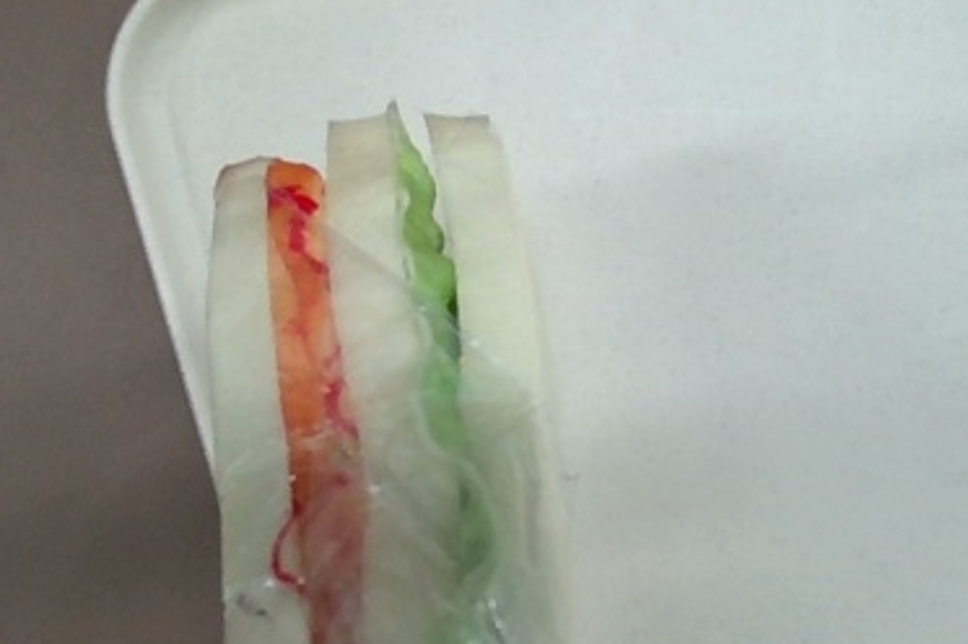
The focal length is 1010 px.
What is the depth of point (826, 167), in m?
0.245
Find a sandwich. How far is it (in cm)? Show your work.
Pixel: (377, 546)
Opposite edges: (224, 570), (550, 550)
Span in pixels = sqrt((550 - 224)**2 + (570 - 550)**2) = 327 px
True span ~ 4.1 cm
Depth = focal length * true span / span in pixels = 1010 * 4.1 / 327 = 12.7 cm
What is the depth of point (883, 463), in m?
0.255
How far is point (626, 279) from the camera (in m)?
0.252
